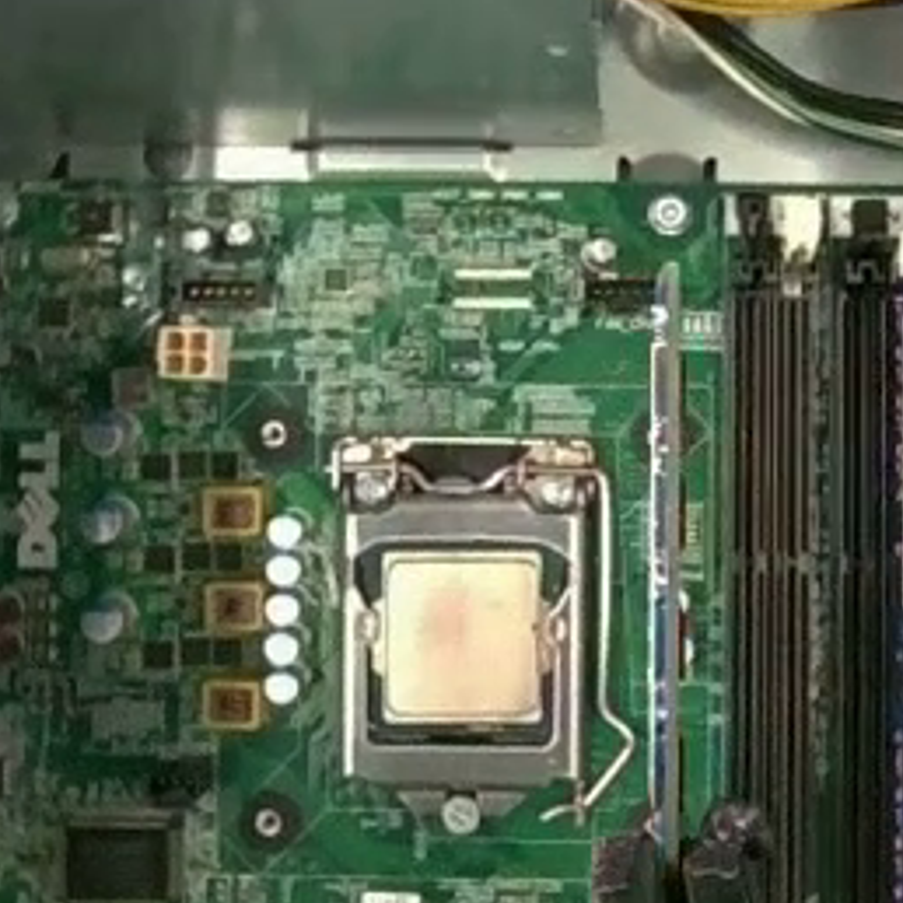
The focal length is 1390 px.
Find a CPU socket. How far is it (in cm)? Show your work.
Position in the image: (477, 551)
Edges: (472, 439), (472, 792)
Span in pixels = 792 - 439 = 353 px
Real span: about 6.7 cm
Depth = focal length * real span / span in pixels = 1390 * 6.7 / 353 = 26.4 cm
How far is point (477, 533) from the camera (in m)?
0.26
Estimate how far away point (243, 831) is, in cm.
26.6
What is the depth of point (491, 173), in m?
0.28
